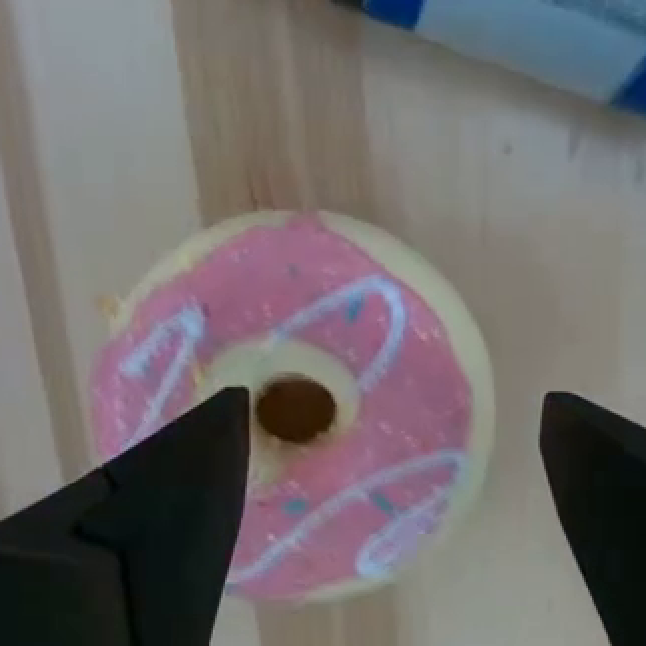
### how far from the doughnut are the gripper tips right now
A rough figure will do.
about 1 inch

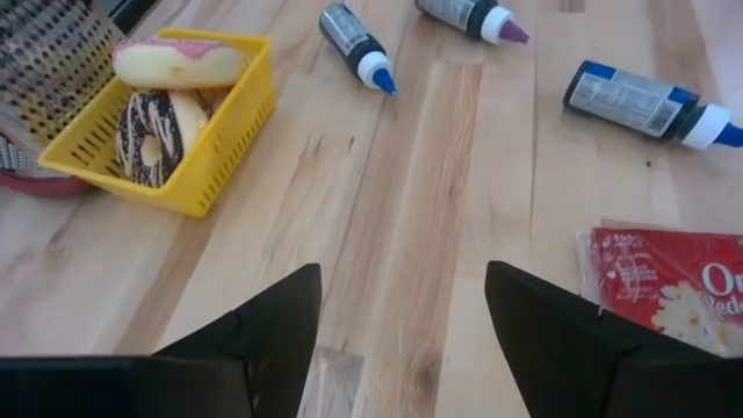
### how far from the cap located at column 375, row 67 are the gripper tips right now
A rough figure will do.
about 10 inches

